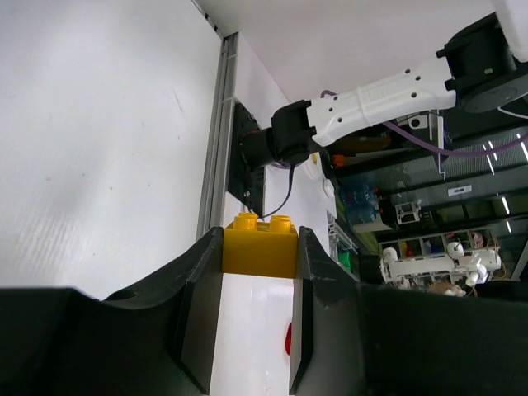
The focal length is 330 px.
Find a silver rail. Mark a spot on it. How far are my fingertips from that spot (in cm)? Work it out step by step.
Where the fingertips would meet: pixel (250, 237), depth ≈ 14.9 cm
Silver rail: pixel (216, 157), depth ≈ 52.0 cm
Ahead = object depth - fingertip depth = 52.0 - 14.9 = 37.1 cm
Right of the fingertips ≈ -7.0 cm
Down from the fingertips ≈ -8.7 cm
Distance = √(ahead² + right² + down²) = √(37.1² + (-7.0)² + (-8.7)²) = 38.7 cm
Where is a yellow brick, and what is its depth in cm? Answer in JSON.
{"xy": [260, 252], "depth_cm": 13.7}
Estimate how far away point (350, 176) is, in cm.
425.9
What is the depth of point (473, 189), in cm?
421.2
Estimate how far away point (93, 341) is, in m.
0.049
